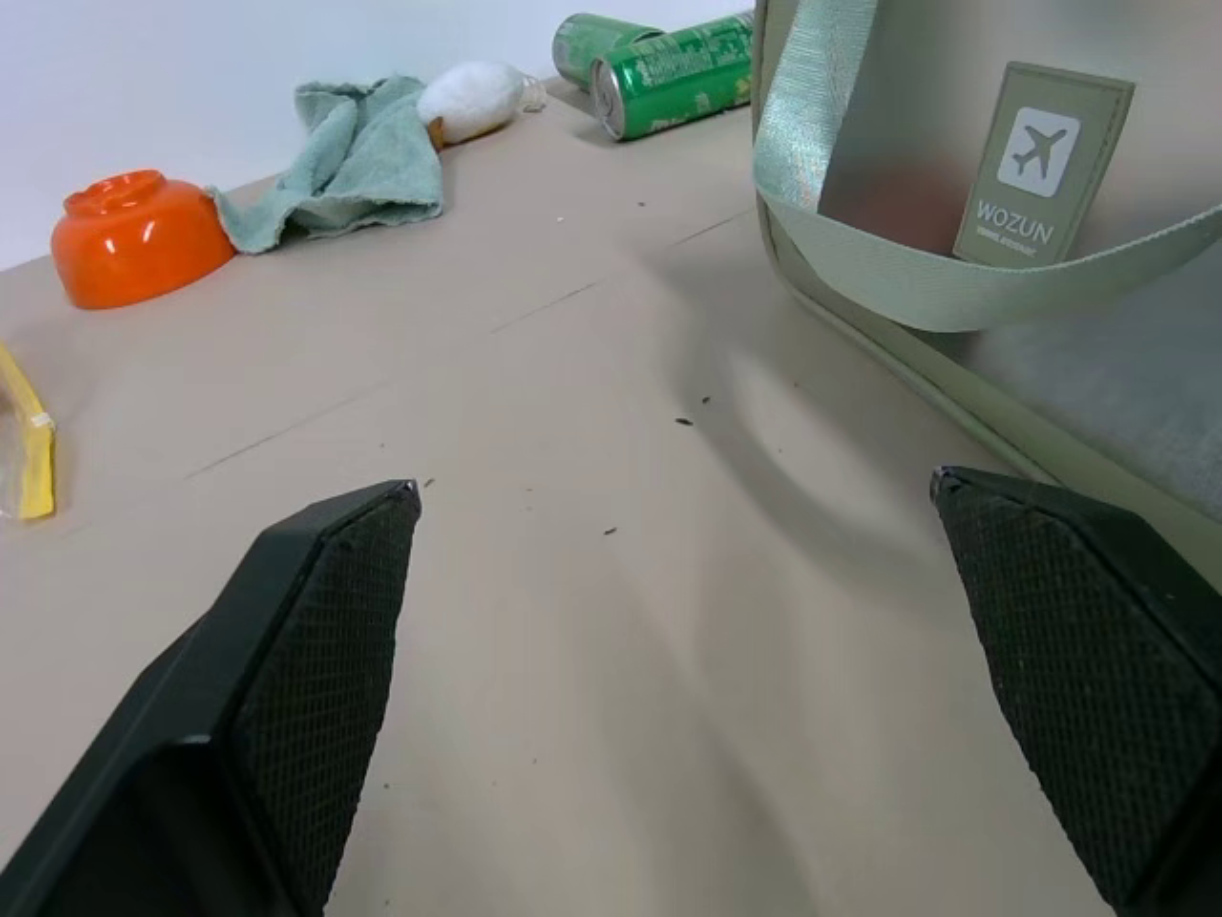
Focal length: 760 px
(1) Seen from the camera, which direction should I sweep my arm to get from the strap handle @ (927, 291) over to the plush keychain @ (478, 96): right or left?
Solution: left
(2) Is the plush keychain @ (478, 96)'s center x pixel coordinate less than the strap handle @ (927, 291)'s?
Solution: yes
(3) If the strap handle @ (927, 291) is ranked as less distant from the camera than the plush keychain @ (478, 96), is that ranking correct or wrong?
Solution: correct
